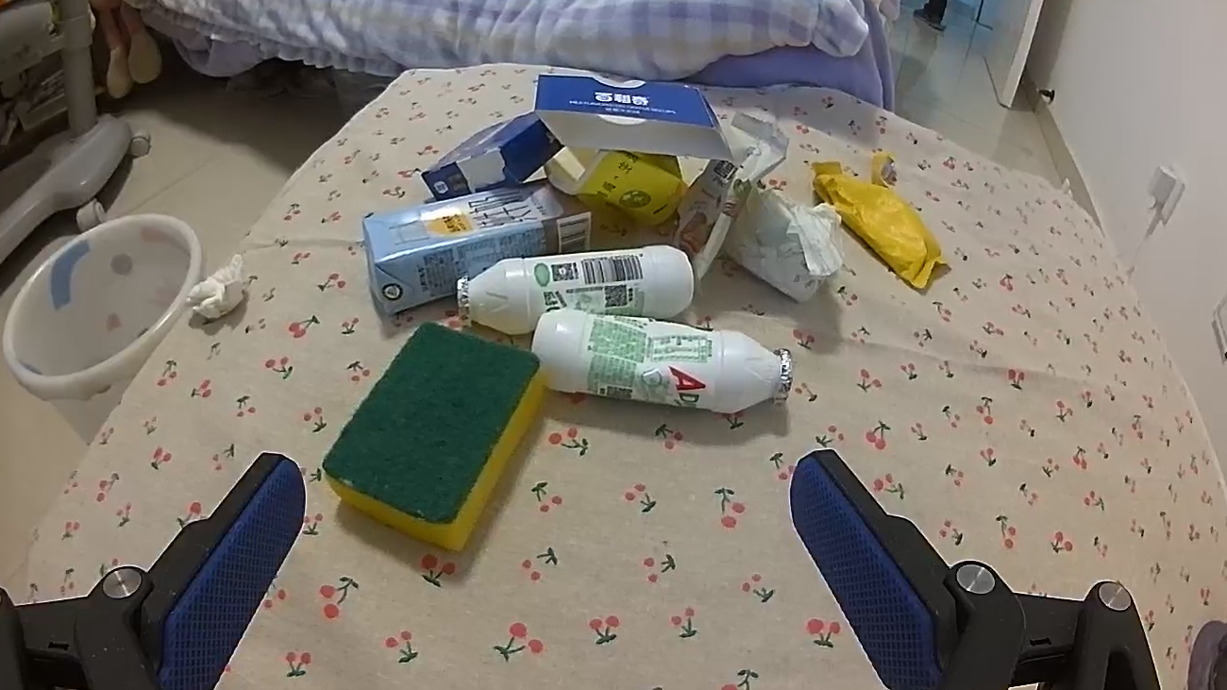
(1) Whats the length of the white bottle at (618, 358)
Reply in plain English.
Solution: My estimate is 11.6 cm.
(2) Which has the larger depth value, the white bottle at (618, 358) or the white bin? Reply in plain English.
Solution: The white bin, by depth.
